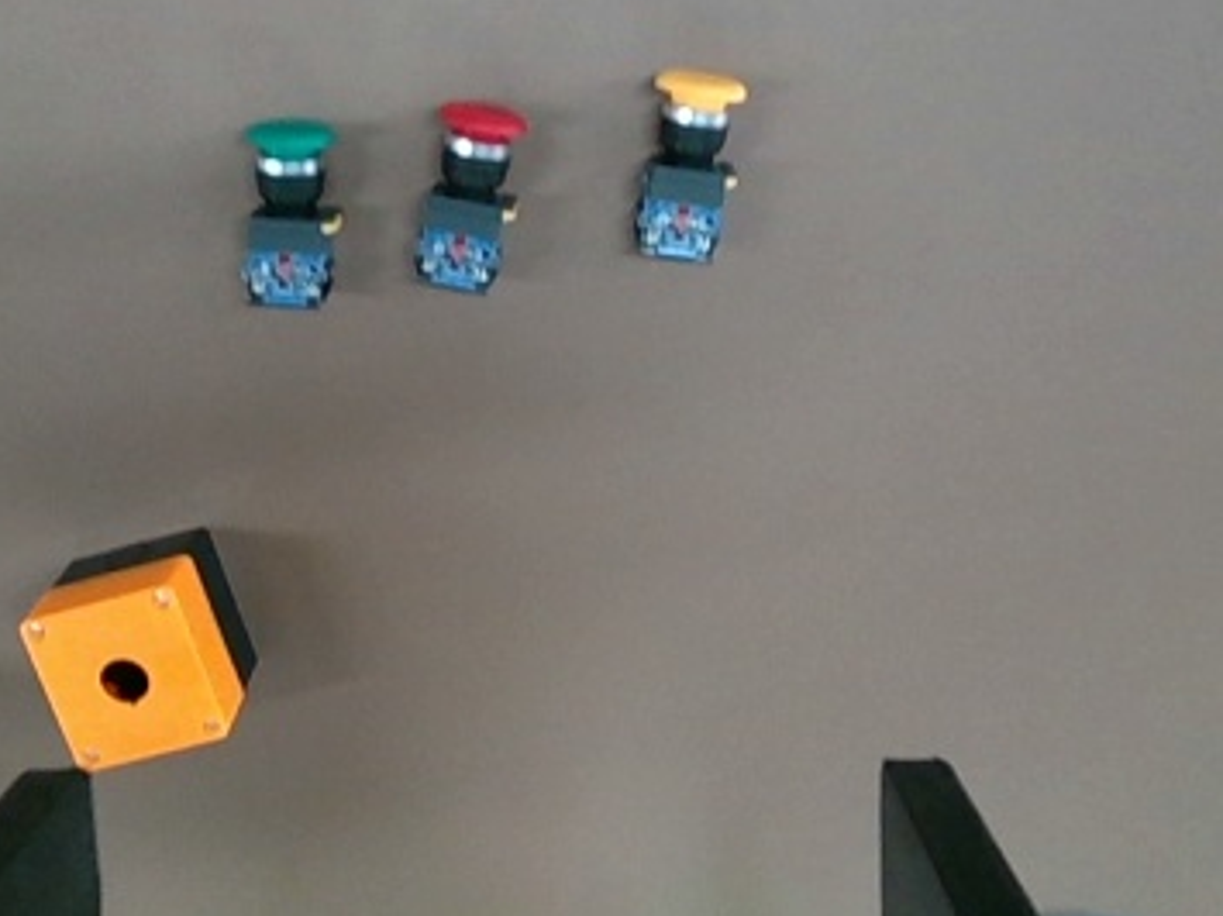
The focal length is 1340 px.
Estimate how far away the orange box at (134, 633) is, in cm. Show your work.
Actual size ≈ 9.6 cm
Edge pixels: (107, 551), (173, 747)
Size in the image = sqrt((173 - 107)^2 + (747 - 551)^2) = 207 px
Depth = focal length * actual size / size in the image = 1340 * 9.6 / 207 = 62.1 cm
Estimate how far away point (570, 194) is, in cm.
59.4
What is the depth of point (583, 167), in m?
0.590
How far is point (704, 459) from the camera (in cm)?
62.7
